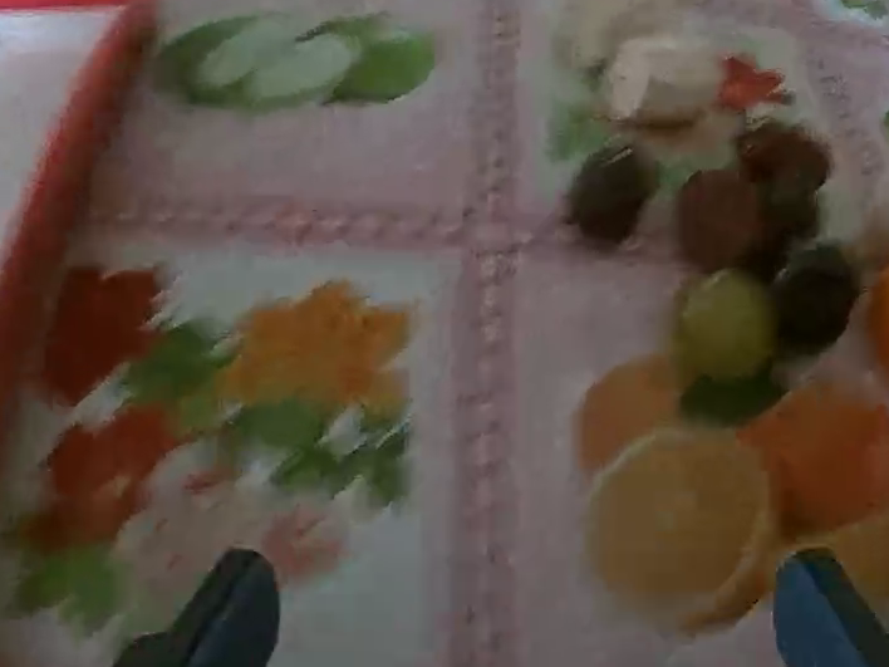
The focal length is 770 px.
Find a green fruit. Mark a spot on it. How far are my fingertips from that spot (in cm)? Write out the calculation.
Where the fingertips would meet: at (522, 553), depth ≈ 13.1 cm
Green fruit: at (726, 328), depth ≈ 16.7 cm
Forward = object depth − fingertip depth = 16.7 − 13.1 = 3.6 cm
Right of the fingertips ≈ 4.5 cm
Down from the fingertips ≈ -4.0 cm
Distance = √(forward² + right² + down²) = √(3.6² + 4.5² + (-4.0)²) = 7.0 cm
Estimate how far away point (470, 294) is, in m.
0.18
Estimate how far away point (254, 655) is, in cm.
10.0
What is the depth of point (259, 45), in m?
0.21
